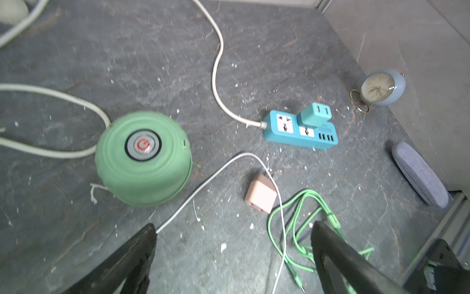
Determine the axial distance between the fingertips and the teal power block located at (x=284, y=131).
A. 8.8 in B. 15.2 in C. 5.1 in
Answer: A
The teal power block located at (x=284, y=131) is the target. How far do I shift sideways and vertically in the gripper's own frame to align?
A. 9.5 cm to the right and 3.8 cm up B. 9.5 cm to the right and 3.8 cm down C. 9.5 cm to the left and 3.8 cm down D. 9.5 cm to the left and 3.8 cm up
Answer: B
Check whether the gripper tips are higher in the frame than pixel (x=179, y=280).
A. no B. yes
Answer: B
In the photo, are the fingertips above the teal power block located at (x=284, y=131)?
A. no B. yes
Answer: A
